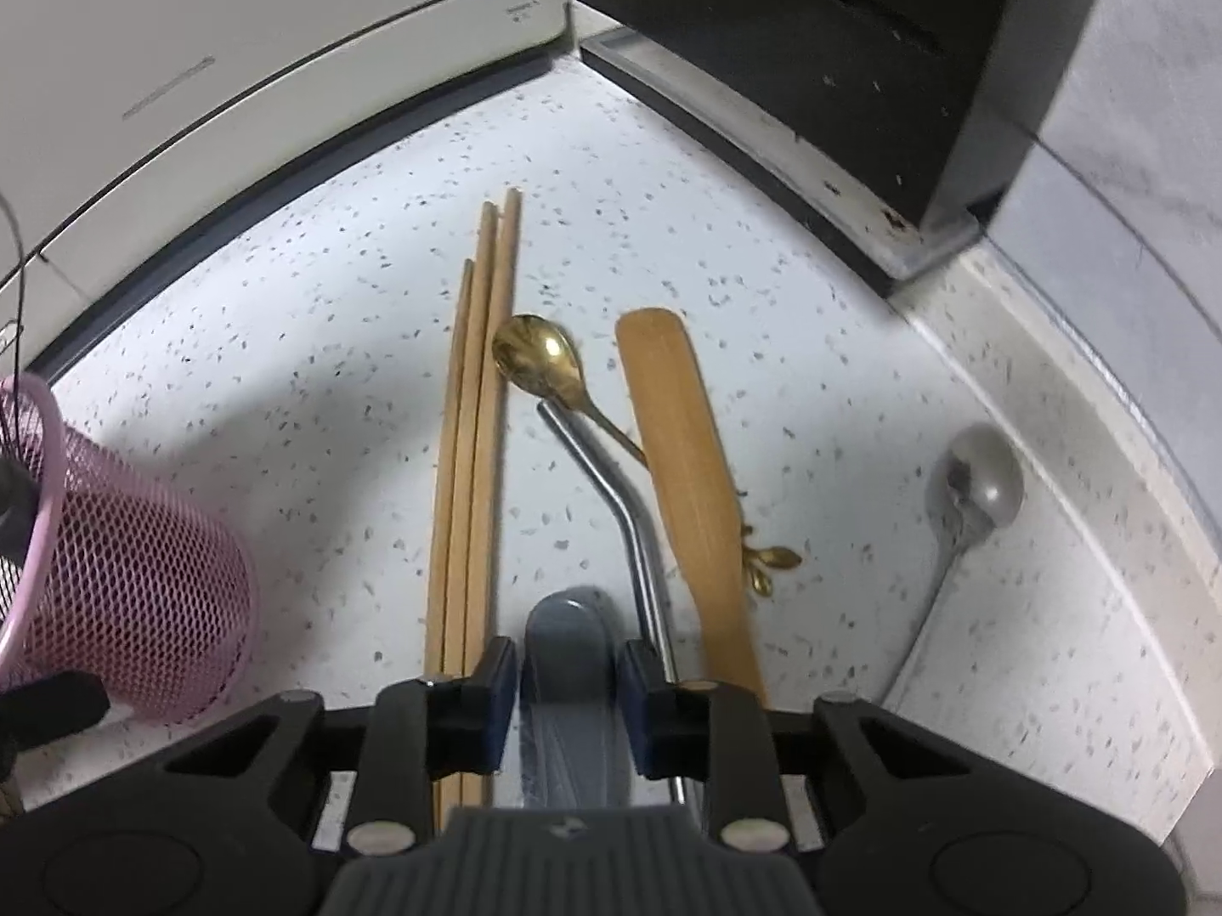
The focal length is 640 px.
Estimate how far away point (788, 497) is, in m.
0.20
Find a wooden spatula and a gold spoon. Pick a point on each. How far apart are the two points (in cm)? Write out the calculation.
Wooden spatula: at (699, 508), depth ≈ 19.5 cm
Gold spoon: at (534, 354), depth ≈ 21.3 cm
Difference in the image plane ≈ 7.4 cm
Depth difference = 21.3 - 19.5 = 1.8 cm
Distance = √(difference in the image plane² + depth difference²) = √(7.4² + 1.8²) = 7.6 cm
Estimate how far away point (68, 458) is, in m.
0.12
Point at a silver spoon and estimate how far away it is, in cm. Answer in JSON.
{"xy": [983, 477], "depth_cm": 18.8}
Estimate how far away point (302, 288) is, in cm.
24.7
